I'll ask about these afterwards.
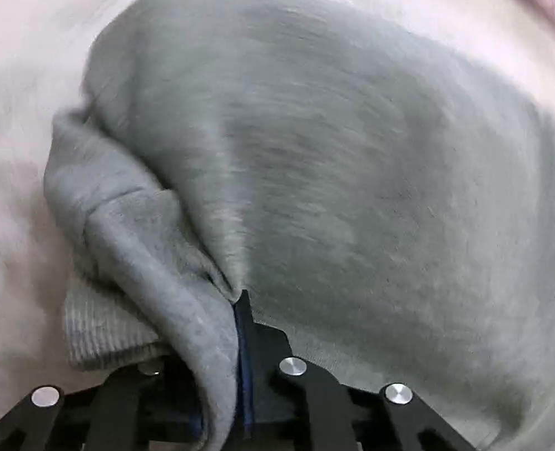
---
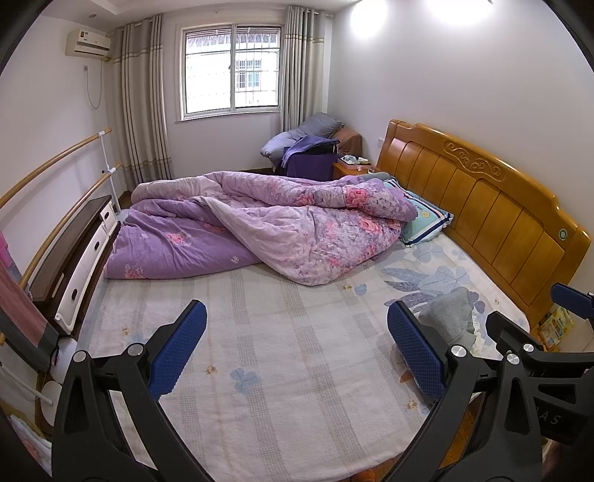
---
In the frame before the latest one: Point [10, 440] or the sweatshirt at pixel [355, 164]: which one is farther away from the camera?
the sweatshirt at pixel [355, 164]
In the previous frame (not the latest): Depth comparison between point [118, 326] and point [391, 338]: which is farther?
point [391, 338]
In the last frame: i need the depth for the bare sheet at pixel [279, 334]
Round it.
73 centimeters
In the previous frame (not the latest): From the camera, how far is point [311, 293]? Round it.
13 centimeters
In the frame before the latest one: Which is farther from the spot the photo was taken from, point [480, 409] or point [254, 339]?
point [480, 409]
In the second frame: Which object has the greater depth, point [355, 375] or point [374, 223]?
point [374, 223]
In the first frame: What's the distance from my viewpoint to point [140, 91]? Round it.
11 centimeters
